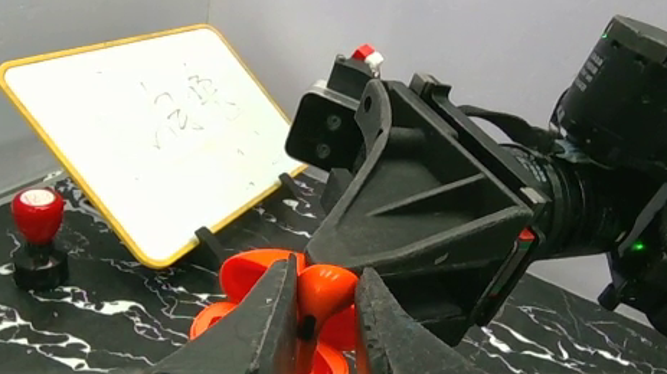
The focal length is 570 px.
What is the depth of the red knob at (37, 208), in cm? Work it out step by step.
Physical span ≈ 4.2 cm
Opposite edges: (37, 189), (37, 243)
Span in the image = 243 − 189 = 54 px
Distance from the camera = focal length × physical span / span in the image = 570 × 4.2 / 54 = 44.3 cm
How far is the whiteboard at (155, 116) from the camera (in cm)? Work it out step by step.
Physical span ≈ 21.0 cm
Opposite edges: (98, 44), (234, 217)
Span in the image = √((234 − 98)² + (217 − 44)²) = 220 px
Distance from the camera = focal length × physical span / span in the image = 570 × 21.0 / 220 = 54.4 cm
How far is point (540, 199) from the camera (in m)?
0.203
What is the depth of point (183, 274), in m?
0.501
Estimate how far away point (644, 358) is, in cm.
54.5
